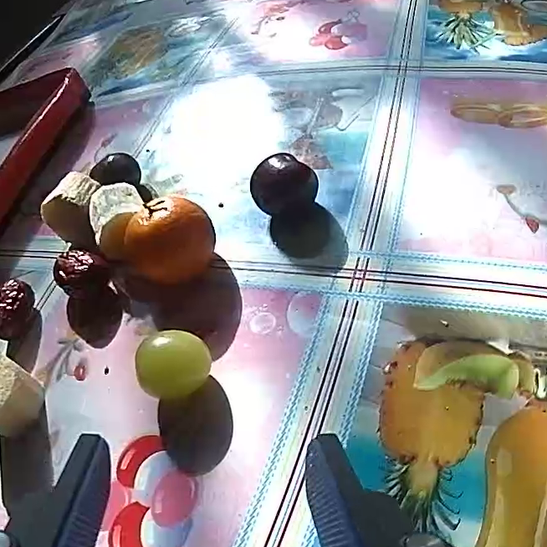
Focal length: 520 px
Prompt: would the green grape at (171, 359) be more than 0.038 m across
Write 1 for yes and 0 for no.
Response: 0

